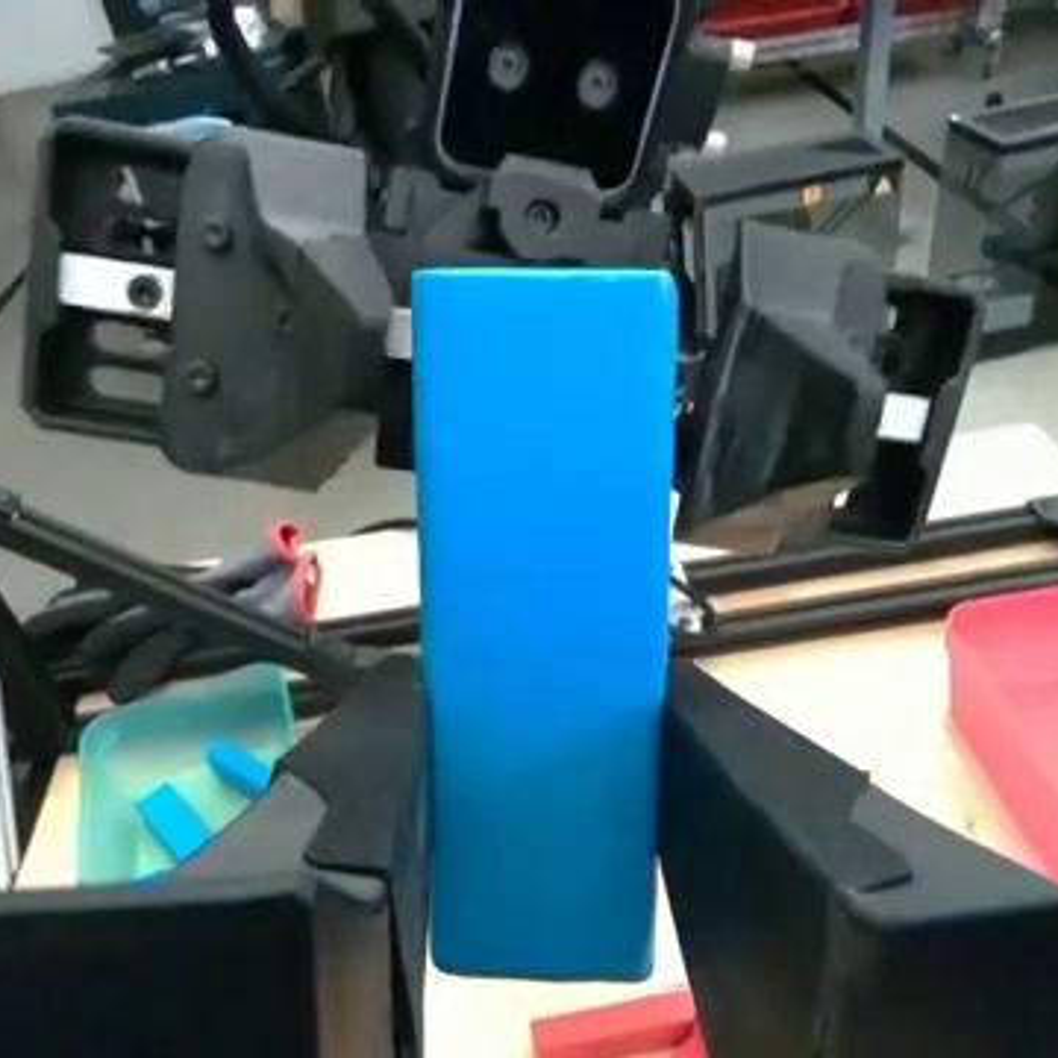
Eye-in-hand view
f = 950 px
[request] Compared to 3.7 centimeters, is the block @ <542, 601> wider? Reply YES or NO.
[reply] NO
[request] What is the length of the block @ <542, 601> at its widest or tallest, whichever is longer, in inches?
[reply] 2.8 inches
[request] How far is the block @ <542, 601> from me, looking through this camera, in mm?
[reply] 91 millimeters
